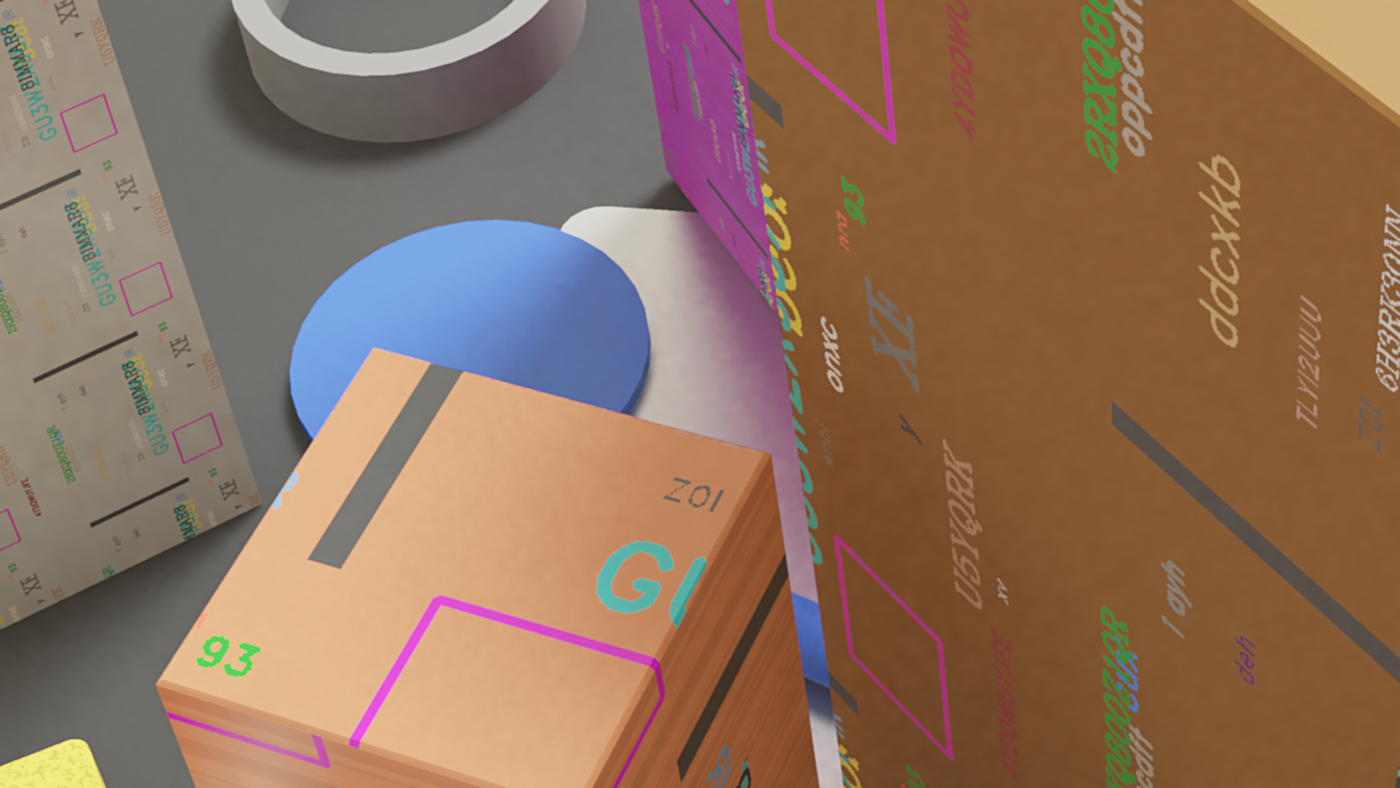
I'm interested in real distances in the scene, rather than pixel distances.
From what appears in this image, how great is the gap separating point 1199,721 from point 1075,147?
0.109 metres

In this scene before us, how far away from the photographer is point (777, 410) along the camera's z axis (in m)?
0.789

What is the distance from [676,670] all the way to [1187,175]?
127 mm

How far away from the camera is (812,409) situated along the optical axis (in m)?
0.593

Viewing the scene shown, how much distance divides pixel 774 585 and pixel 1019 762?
7.4 centimetres

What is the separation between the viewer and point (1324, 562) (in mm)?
455

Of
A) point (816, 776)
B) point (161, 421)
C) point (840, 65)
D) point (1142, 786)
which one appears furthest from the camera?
point (161, 421)

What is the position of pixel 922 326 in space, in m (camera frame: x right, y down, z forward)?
(0.035, -0.011, 0.532)

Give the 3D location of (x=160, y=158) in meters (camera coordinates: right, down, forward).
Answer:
(-0.141, -0.062, 0.873)

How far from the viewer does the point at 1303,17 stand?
1.298 ft

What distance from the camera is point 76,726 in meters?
0.753

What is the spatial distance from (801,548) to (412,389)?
22.8 cm

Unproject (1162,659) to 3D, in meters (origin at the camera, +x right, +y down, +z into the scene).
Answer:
(0.072, 0.041, 0.519)

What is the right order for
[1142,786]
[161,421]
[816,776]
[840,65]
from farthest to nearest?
[161,421]
[816,776]
[1142,786]
[840,65]

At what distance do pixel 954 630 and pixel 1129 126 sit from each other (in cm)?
17.0

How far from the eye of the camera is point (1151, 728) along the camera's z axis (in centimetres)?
53.6

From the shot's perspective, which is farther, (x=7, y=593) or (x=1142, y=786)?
(x=7, y=593)

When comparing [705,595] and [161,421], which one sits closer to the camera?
[705,595]

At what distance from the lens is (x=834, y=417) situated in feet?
1.922

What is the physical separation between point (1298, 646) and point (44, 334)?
0.338 metres

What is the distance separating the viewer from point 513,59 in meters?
0.860

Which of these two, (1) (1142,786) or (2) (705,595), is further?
(1) (1142,786)

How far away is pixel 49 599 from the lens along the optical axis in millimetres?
775
